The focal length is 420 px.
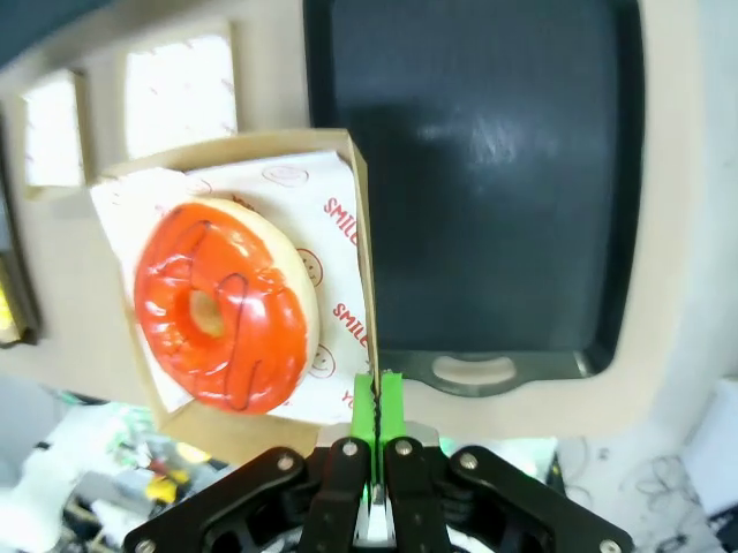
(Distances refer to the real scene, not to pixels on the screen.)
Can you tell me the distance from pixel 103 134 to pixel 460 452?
0.47 m

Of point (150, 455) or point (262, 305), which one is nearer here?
point (262, 305)

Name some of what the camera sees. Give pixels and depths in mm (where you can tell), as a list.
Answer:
- cardboard box (248,442): 182 mm
- glossy red donut (225,304)

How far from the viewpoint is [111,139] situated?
0.38 metres

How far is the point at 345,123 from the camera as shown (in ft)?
1.12

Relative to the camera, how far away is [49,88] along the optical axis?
14.10 inches

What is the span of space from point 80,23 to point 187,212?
42.8 cm

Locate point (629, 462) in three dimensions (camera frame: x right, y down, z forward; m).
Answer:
(1.136, 0.789, 1.510)

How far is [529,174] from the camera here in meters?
0.33

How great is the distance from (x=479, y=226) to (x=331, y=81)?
180mm

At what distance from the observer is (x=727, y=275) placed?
1.11m

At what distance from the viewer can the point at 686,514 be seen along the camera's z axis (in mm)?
1603

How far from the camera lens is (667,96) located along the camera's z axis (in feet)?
0.94

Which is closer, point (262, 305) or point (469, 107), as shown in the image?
point (262, 305)

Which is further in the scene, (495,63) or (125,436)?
(125,436)

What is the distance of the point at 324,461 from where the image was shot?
10.0cm

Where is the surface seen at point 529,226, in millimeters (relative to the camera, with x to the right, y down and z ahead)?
(138, -53, 351)

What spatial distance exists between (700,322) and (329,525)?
1.66 metres
